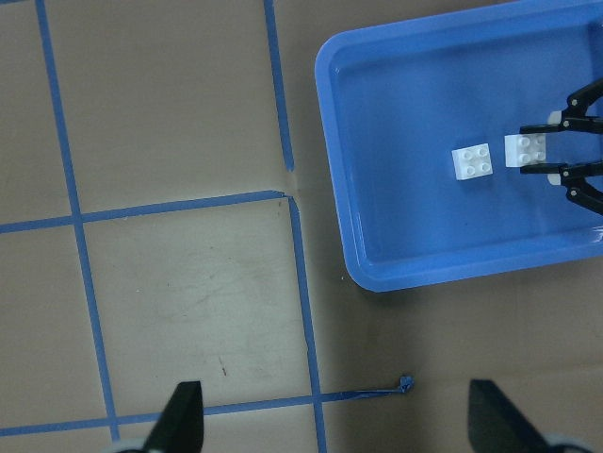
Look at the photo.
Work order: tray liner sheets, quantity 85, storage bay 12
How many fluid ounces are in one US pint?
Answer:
16 fluid ounces
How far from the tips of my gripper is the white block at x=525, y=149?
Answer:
36.7 centimeters
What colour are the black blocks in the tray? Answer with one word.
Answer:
White
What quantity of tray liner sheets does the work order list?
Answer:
85 sheets
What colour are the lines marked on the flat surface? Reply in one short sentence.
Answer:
The lines are blue.
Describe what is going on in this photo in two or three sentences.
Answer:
A shallow tray with rounded corners sits at the upper right, holding two small studded blocks. A dark gripper reaching in from the right edge has its fingers on either side of one block. The flat surface around the tray is marked with straight lines that form a grid.
